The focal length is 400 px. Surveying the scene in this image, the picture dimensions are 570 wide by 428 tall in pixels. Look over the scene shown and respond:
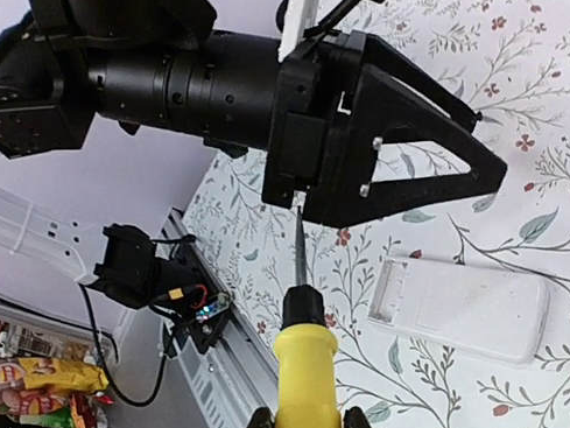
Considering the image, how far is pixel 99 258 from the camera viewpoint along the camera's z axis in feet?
1.34

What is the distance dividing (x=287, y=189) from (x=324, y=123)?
0.03 metres

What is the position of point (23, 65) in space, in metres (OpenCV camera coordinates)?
(-0.138, -0.078, 0.169)

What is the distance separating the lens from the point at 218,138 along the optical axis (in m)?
0.19

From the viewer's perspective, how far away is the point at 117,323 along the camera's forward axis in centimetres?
71.3

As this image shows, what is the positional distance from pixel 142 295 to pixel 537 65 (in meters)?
0.47

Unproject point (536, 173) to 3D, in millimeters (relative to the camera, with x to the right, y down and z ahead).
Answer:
(173, -29, 235)

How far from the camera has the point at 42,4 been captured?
0.441ft

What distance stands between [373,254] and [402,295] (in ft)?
0.20

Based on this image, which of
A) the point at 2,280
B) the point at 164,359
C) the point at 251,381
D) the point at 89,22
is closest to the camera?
the point at 89,22

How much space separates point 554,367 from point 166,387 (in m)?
0.47

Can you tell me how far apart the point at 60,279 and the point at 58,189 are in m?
0.16

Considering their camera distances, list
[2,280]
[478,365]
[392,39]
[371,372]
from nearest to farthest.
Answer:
[478,365]
[371,372]
[392,39]
[2,280]

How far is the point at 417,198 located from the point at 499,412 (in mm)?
152

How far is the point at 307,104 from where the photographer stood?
0.14 meters

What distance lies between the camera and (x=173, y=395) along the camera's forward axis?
0.47 m

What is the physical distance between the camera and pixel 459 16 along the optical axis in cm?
34.0

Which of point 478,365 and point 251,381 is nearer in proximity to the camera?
point 478,365

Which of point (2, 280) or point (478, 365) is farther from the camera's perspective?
point (2, 280)

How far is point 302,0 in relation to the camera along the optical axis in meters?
0.14

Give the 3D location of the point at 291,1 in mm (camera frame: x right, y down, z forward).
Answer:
(2, -86, 147)

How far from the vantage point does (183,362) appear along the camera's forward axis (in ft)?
1.59
